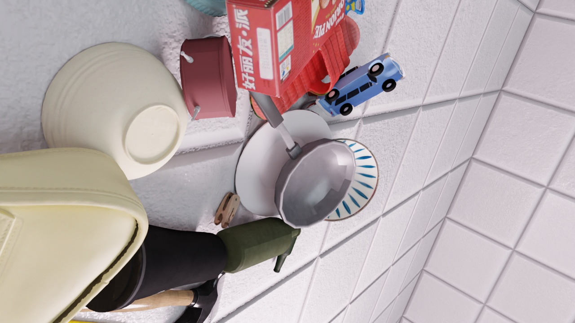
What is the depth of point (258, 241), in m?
0.690
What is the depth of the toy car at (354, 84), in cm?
70.0
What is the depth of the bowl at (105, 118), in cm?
43.2
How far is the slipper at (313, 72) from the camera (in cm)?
65.9
